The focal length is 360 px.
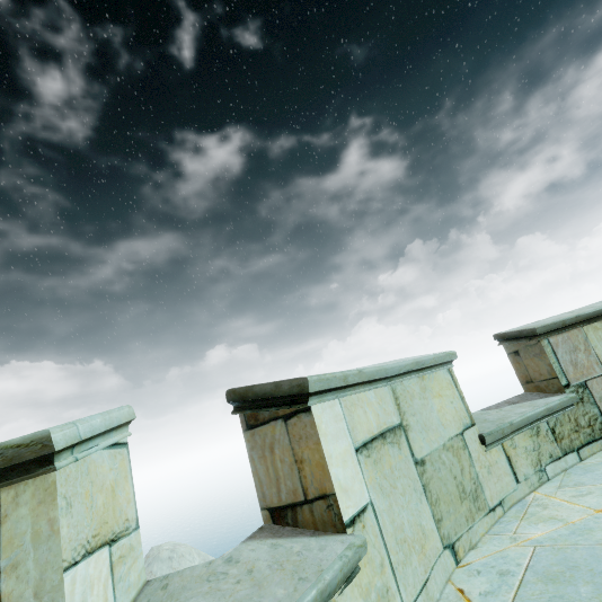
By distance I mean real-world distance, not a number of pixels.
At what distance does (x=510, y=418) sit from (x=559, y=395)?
3.01 feet

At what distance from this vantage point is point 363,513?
1915mm

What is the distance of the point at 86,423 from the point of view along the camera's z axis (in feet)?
5.19

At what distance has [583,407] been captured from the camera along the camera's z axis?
3828 mm

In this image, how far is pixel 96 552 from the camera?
147 cm

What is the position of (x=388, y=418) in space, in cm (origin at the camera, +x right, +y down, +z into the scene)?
(64, 86, 257)

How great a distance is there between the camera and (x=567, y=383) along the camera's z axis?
3.91 metres

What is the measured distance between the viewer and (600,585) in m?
1.76

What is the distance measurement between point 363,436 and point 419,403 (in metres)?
0.92

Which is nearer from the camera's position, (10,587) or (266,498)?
(10,587)

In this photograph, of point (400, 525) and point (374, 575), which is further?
point (400, 525)

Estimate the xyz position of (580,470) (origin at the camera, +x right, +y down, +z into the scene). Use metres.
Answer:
(2.73, 1.66, 3.35)

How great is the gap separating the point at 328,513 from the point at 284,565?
36 cm

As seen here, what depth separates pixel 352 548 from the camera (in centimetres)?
163

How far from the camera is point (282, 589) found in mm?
1378

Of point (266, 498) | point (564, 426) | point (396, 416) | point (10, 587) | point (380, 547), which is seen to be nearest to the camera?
point (10, 587)

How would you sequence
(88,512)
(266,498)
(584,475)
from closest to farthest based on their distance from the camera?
(88,512)
(266,498)
(584,475)

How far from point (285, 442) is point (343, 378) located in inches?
19.7

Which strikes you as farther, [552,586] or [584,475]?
[584,475]

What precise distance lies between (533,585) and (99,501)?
7.59ft

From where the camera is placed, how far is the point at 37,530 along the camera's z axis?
4.35 ft

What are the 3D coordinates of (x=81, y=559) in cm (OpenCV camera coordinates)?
(-81, 96, 138)

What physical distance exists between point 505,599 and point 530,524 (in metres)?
0.95
